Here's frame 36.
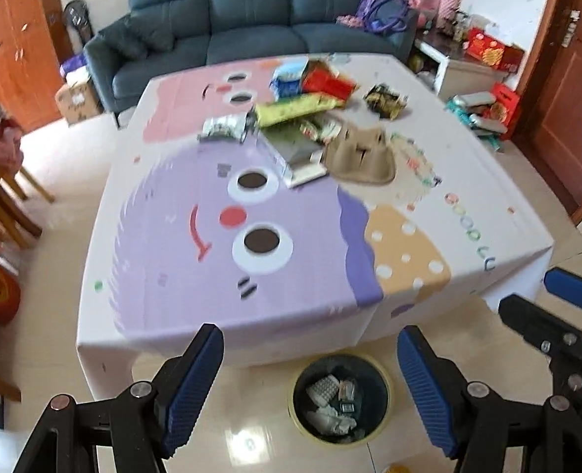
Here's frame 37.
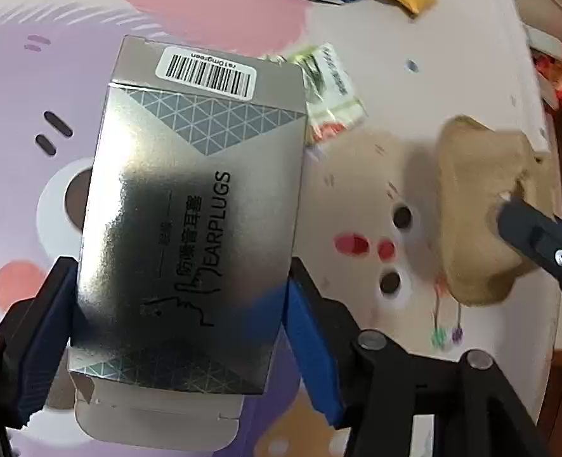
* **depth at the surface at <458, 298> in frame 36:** 0.363 m
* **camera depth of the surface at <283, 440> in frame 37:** 0.213 m
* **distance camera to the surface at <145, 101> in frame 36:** 0.565 m
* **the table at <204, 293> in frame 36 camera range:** 0.299 m
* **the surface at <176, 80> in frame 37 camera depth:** 0.104 m
